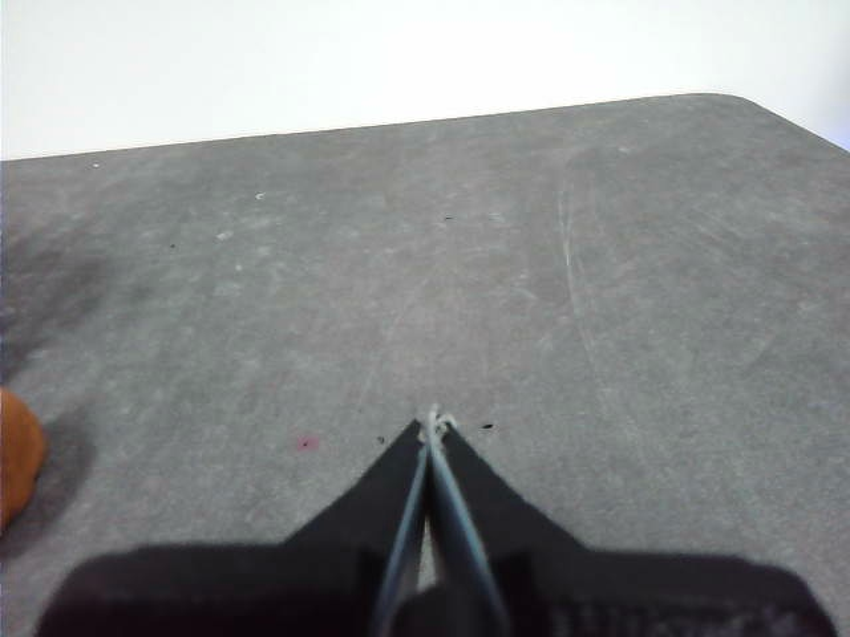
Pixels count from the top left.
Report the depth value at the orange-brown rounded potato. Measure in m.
about 0.264m
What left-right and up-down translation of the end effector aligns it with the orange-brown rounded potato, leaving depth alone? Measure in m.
0.182m left; 0.073m down
